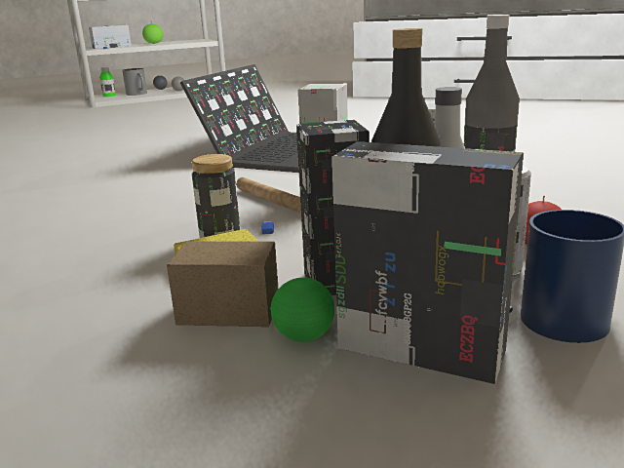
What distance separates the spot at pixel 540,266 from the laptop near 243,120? 944 millimeters
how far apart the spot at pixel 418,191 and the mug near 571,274 189 millimeters
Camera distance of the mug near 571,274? 568 millimeters
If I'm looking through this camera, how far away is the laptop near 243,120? 1392 millimeters
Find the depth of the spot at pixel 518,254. 722 millimeters
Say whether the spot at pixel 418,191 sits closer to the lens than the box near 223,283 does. yes
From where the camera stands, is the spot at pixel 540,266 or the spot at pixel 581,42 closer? the spot at pixel 540,266
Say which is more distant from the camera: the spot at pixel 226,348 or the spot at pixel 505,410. the spot at pixel 226,348
